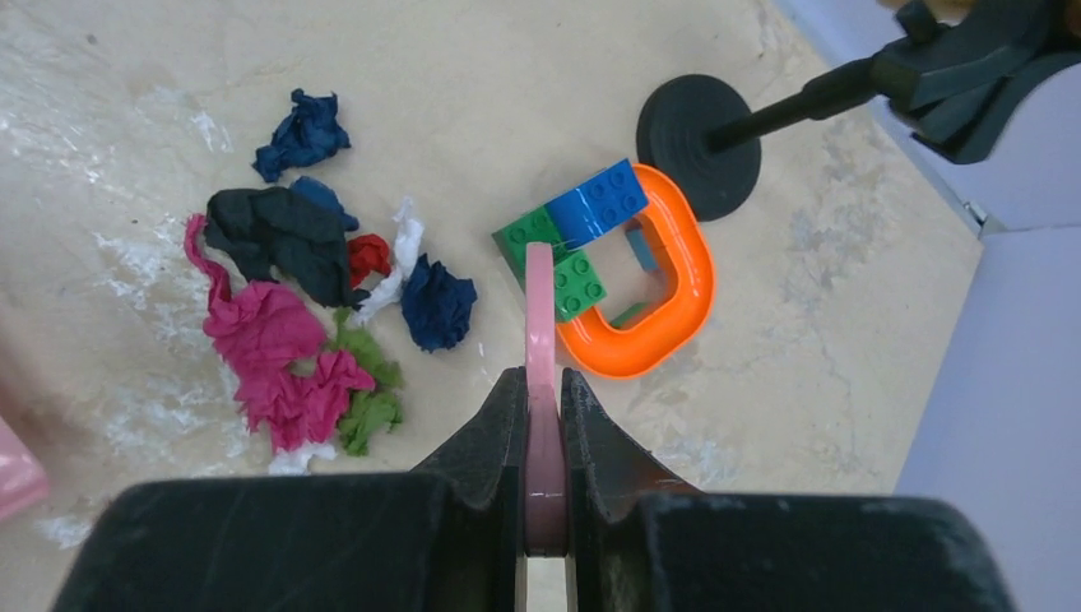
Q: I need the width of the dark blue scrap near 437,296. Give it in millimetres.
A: Just about 43 mm.
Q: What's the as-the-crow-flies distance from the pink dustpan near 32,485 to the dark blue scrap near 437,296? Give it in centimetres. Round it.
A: Straight line: 20 cm.
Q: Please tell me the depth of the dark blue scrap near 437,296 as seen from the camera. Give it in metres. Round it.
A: Roughly 0.33 m.
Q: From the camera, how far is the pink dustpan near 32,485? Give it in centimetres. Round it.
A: It's 24 cm away.
